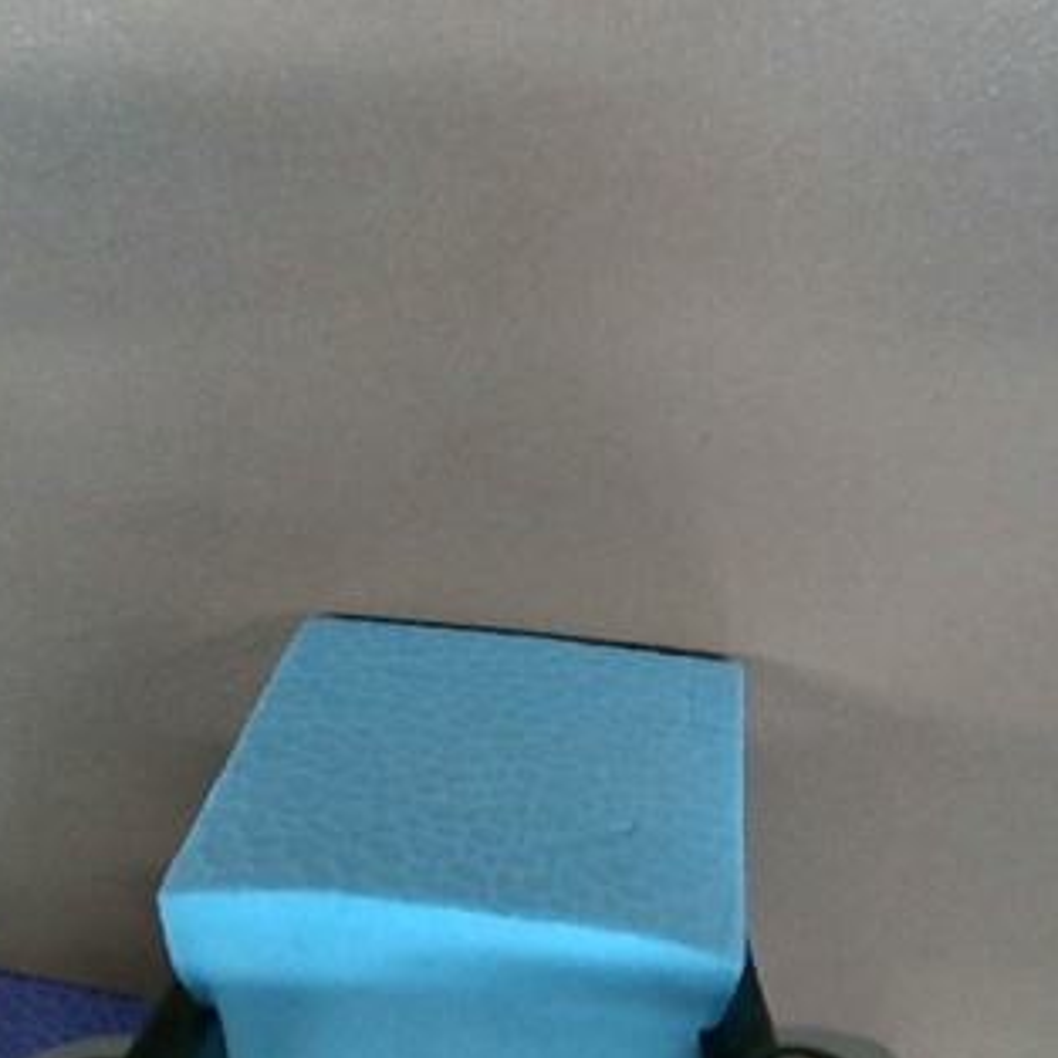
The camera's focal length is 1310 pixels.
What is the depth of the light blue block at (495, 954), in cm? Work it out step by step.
Physical size ≈ 5.5 cm
Edges: (170, 954), (741, 954)
Size in pixels = 741 − 170 = 571 px
Distance = focal length × physical size ÷ size in pixels = 1310 × 5.5 ÷ 571 = 12.6 cm
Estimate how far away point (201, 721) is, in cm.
18.5
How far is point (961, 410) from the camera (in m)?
0.164
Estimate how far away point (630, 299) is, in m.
0.163
